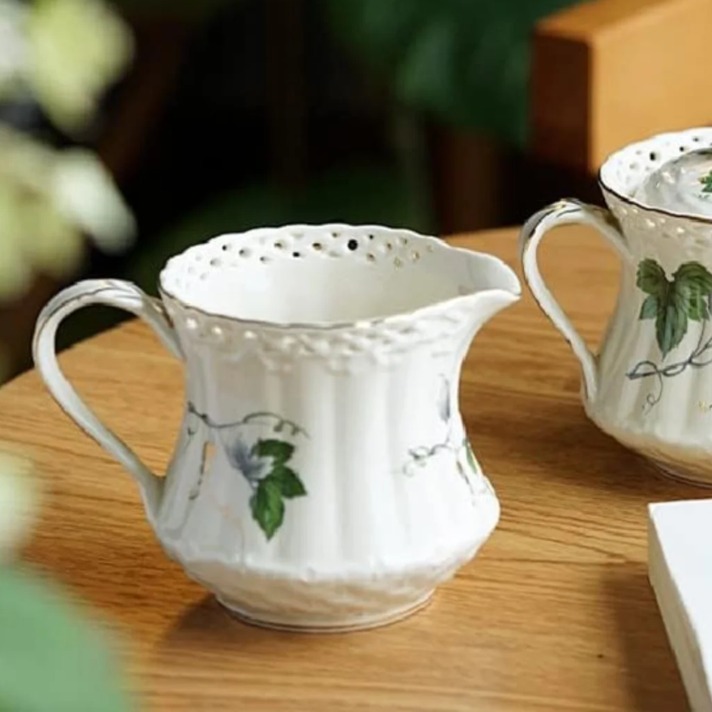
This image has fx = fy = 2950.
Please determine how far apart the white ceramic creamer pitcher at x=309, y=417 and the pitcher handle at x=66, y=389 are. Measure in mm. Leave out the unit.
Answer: 81
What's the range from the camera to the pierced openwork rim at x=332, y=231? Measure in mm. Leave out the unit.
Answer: 815
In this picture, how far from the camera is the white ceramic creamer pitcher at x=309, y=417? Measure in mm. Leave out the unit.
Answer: 743
